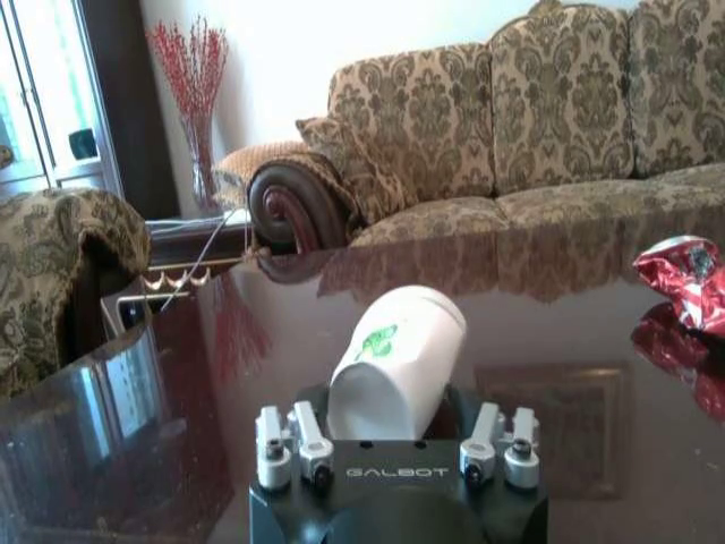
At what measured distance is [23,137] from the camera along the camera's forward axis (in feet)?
6.779

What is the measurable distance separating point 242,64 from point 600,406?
2.268 m

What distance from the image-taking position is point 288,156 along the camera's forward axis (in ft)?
4.089

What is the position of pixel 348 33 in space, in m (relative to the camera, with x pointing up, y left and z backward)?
(0.963, 0.092, -1.946)

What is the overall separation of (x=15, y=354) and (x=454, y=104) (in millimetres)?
1540

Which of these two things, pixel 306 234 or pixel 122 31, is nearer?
pixel 306 234

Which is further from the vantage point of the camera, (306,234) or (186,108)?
(186,108)

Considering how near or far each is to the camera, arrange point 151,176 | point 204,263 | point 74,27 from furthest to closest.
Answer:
point 151,176, point 74,27, point 204,263

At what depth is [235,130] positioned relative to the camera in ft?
7.175

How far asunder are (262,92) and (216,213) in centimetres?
67.9

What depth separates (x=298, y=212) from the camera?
1.220m

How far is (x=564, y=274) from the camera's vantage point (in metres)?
0.488

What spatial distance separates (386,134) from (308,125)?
0.439 metres

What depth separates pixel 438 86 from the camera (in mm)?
1610

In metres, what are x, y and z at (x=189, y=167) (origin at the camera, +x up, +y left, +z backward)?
(0.513, 1.110, -2.312)

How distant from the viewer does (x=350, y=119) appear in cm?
171.0

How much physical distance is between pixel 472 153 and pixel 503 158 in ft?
0.416

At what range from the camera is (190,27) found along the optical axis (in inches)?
84.48

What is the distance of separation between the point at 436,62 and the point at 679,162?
3.222 feet

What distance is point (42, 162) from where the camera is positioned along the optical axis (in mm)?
2055

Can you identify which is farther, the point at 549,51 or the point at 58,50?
the point at 58,50

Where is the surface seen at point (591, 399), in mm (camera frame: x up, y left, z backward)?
(-67, -163, -263)

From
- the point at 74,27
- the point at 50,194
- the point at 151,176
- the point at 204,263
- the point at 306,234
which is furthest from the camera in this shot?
the point at 151,176
